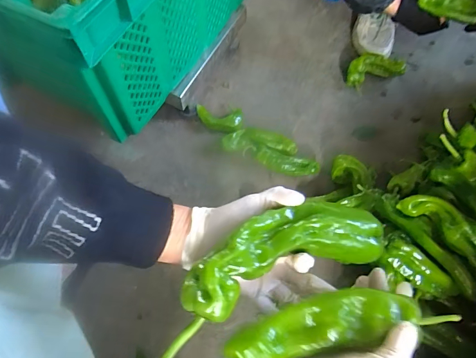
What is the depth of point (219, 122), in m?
0.80
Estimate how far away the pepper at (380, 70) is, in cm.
89.1
